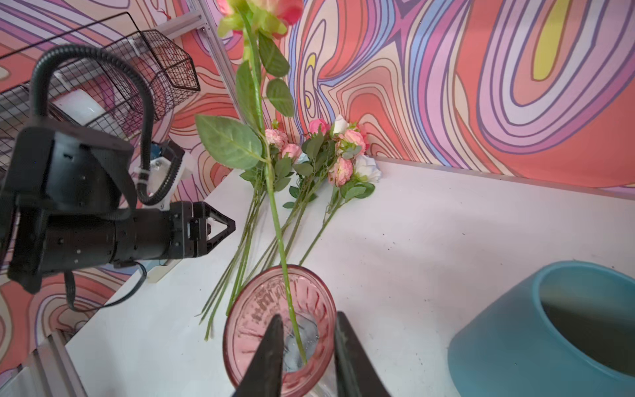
The blue cup closer than 100 mm to the fingertips? Write 1 for yes and 0 for no. 0
